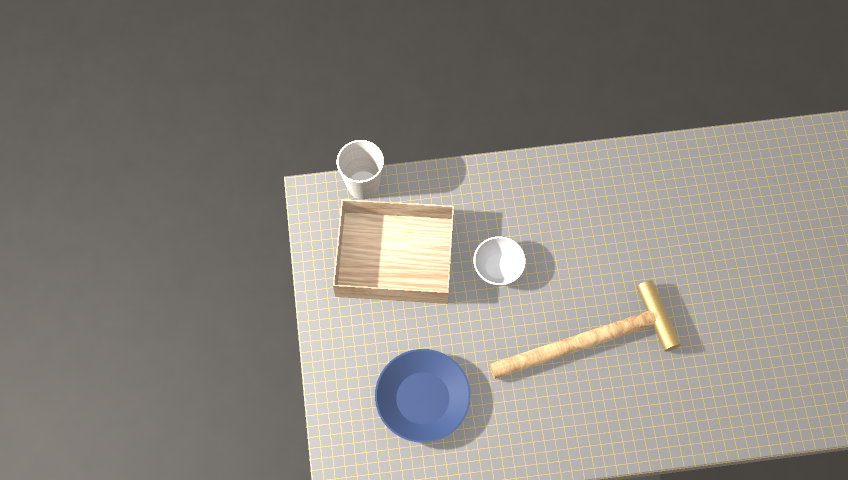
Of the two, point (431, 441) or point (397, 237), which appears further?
point (397, 237)

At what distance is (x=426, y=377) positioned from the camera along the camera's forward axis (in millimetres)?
1775

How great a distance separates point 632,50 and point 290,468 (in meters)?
1.23

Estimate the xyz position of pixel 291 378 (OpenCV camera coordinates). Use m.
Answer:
(-0.275, 0.288, 2.411)

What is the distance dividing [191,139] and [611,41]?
3.265ft

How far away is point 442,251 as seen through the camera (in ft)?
6.08

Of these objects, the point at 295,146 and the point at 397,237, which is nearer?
the point at 397,237

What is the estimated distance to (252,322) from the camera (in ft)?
8.06

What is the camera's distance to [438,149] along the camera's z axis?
260.7 cm

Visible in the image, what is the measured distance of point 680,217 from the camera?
1877 millimetres

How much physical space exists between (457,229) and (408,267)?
103 millimetres

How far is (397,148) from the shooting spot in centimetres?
260.8

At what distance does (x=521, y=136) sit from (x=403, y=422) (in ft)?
3.42

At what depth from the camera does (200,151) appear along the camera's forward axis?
260.8cm

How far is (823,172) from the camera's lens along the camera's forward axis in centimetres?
190.5

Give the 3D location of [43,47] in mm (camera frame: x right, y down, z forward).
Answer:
(-889, -450, 2712)
